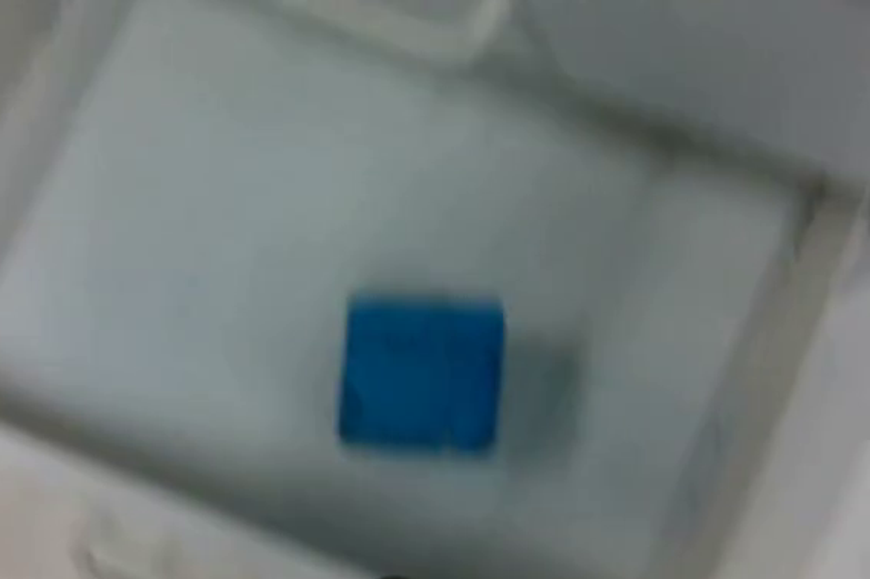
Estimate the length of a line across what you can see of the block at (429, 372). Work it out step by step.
Real size ≈ 4.9 cm
Opposite edges: (342, 368), (500, 376)
Apparent size = √((500 − 342)² + (376 − 368)²) = 158 px
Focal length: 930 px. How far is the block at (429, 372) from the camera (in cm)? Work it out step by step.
Distance from the camera = focal length × real size ÷ apparent size = 930 × 4.9 ÷ 158 = 28.8 cm
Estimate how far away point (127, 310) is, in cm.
35.9
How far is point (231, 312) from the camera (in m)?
0.36
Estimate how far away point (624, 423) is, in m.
0.35
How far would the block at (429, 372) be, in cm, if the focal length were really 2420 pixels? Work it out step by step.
Distance from the camera = focal length × real size ÷ apparent size = 2420 × 4.9 ÷ 158 = 75.1 cm
